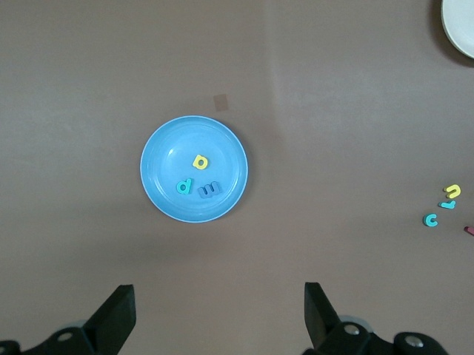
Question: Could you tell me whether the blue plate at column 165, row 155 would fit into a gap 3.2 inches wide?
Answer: no

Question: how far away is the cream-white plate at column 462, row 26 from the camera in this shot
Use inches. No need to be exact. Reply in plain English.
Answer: Close to 20 inches.

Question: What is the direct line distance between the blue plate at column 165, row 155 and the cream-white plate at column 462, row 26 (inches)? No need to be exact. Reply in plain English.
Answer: approx 23 inches

